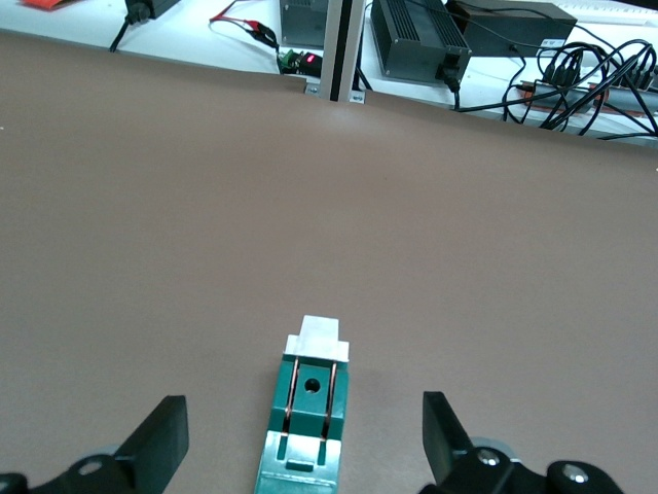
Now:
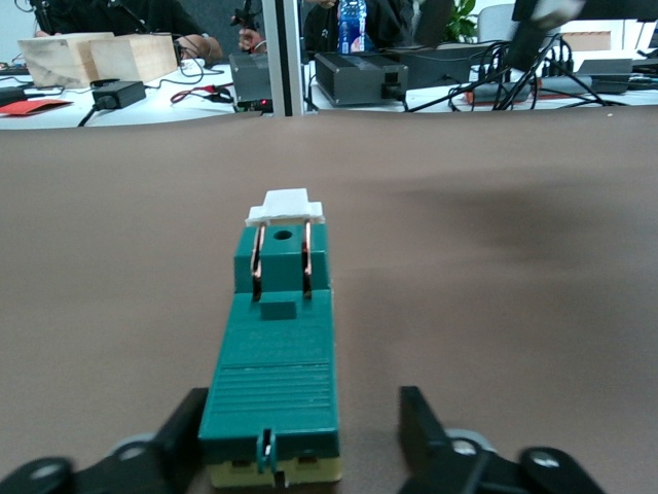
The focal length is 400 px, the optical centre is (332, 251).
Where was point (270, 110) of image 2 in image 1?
[316, 74]
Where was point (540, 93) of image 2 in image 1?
[603, 107]
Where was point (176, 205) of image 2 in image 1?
[214, 232]
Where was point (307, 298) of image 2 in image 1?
[323, 448]
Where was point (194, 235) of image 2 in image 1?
[230, 285]
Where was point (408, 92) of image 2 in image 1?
[467, 62]
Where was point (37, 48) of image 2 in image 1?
out of view
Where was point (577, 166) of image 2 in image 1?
[595, 255]
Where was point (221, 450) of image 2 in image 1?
moved
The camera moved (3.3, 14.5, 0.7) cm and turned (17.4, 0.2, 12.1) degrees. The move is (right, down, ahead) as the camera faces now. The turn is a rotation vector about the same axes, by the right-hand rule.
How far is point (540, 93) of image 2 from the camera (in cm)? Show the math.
Same point in image 1: (603, 107)
Lens distortion: small
Corrected for the turn = (603, 107) rotated by (-17.4, -0.2, -12.1) degrees = (559, 185)
Shift in y = 185 - 93 = 92 px
Pixels from centre = 185 - 251 = -66 px
Depth = (focal length * move down - pixels from centre * move ahead) / shift = (400 * 14.5 - (-66) * 0.7) / 92 = (5800 - (-46.2)) / 92 = 5846.2 / 92 = 63.5 cm
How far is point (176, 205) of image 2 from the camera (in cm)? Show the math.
Same point in image 1: (214, 232)
Lens distortion: small
Corrected for the turn = (214, 232) rotated by (-17.4, -0.2, -12.1) degrees = (219, 382)
Shift in y = 382 - 205 = 177 px
Pixels from centre = 382 - 251 = 131 px
Depth = (focal length * move down - pixels from centre * move ahead) / shift = (400 * 14.5 - 131 * 0.7) / 177 = (5800 - 91.7) / 177 = 5708.3 / 177 = 32.3 cm
